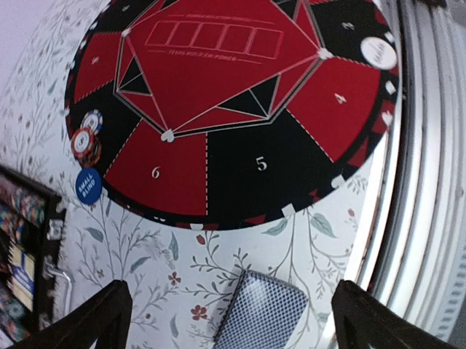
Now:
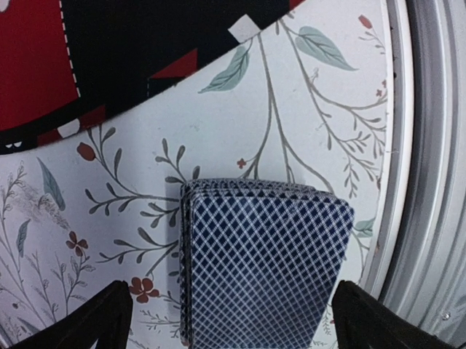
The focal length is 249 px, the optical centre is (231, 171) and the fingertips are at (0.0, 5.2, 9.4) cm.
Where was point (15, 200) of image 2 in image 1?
[145, 244]
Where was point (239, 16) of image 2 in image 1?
[288, 203]
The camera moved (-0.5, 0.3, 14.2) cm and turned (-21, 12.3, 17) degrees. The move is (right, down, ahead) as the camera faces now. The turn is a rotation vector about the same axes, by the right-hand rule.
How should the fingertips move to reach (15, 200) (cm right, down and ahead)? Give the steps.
Same point in image 1: (145, 244)
Lens distortion: too large to triangulate
Estimated depth ≈ 11.1 cm
Right of the camera ≈ -13.1 cm
Down from the camera ≈ 1.8 cm
Offset = (right, down, depth) − fingertips = (-13.1, 1.8, 11.1) − (0.0, 5.2, 9.4) = (-13.1, -3.4, 1.7) cm
Between the fingers? no
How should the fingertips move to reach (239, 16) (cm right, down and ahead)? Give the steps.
Same point in image 1: (288, 203)
Lens distortion: too large to triangulate
Estimated depth ≈ 9.6 cm
Right of the camera ≈ 0.4 cm
Down from the camera ≈ -6.9 cm
Offset = (right, down, depth) − fingertips = (0.4, -6.9, 9.6) − (0.0, 5.2, 9.4) = (0.4, -12.1, 0.2) cm
Between the fingers? no
